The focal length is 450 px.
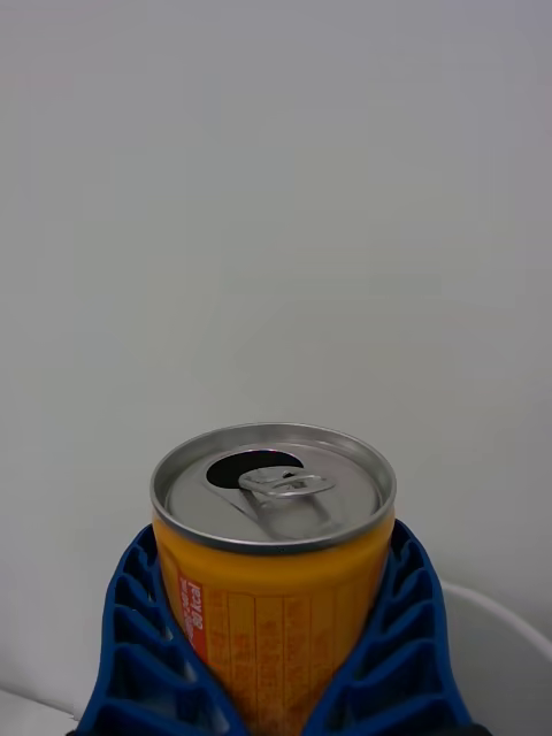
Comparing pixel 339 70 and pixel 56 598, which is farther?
pixel 56 598

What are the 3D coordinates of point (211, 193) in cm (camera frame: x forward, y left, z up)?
(24.9, 3.5, 9.7)

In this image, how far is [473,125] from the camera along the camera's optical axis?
0.629 feet

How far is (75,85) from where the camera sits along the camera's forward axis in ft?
0.864

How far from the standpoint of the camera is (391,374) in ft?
0.764

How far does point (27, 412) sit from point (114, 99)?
0.250 metres

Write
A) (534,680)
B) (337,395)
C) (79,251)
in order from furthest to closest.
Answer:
(79,251) > (337,395) > (534,680)

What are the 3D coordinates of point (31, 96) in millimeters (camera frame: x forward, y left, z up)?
(276, 150, 169)

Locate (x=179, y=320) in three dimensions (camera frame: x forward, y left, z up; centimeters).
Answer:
(28.0, 5.8, 3.0)

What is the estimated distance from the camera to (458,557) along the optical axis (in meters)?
0.244

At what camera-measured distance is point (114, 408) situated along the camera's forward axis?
327mm

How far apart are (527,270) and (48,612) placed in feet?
1.762

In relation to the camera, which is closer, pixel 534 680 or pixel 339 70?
pixel 534 680

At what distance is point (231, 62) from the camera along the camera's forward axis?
22.6 cm

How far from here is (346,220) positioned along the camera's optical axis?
22.3cm

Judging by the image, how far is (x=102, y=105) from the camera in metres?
0.261

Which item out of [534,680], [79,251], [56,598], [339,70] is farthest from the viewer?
[56,598]

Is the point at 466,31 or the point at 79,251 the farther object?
the point at 79,251

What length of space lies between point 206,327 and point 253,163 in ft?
0.313

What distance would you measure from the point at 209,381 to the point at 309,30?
0.191 meters

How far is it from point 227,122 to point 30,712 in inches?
26.16

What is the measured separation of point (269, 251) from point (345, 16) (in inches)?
4.33

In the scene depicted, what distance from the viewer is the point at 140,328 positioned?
29.5cm
